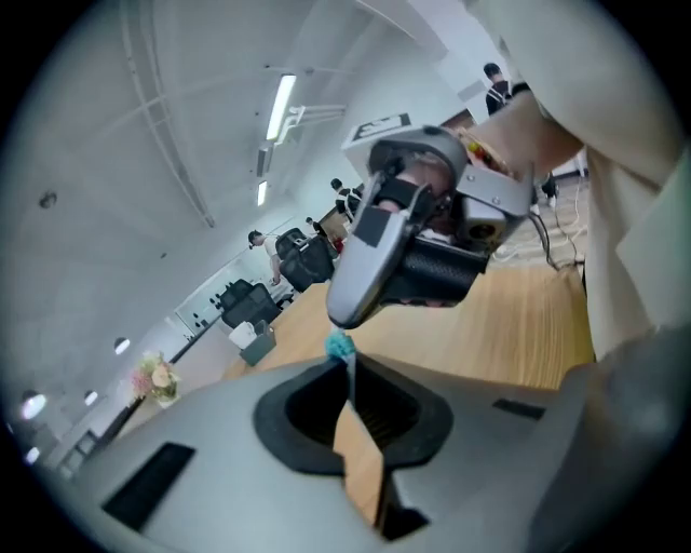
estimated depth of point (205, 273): 152 in
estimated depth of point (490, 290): 9 in
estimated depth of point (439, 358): 8 in
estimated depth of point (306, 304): 33 in
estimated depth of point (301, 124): 83 in
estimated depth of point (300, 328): 24 in
